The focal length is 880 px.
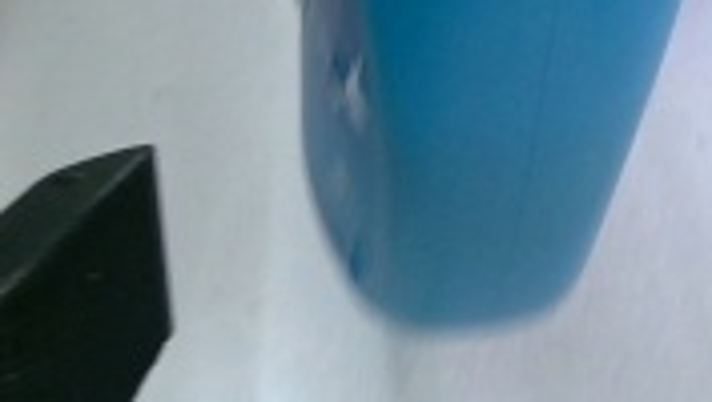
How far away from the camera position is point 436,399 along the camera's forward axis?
0.746ft

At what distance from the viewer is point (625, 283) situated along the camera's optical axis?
0.811 feet

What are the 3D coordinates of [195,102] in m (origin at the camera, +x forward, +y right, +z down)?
(0.280, -0.050, -0.031)

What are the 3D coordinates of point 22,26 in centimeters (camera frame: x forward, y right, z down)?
(29.6, -10.9, -5.8)

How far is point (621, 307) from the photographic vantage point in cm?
24.3

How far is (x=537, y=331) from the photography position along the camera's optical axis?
238mm

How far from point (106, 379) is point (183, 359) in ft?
0.475

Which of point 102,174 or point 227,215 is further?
point 227,215

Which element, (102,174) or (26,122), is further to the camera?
(26,122)

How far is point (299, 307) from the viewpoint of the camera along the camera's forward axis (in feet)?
0.790

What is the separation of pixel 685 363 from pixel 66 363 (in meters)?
0.193

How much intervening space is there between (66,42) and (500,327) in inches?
6.63

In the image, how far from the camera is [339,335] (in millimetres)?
236

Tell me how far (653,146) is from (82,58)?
187 millimetres

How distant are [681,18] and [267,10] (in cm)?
15.1

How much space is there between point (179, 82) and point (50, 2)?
0.058 metres

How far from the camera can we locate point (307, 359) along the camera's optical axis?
0.233 meters

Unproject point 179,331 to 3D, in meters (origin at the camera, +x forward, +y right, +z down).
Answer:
(0.236, -0.045, 0.034)

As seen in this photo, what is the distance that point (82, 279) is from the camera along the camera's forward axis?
85 millimetres

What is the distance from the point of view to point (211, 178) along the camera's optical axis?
0.263 meters
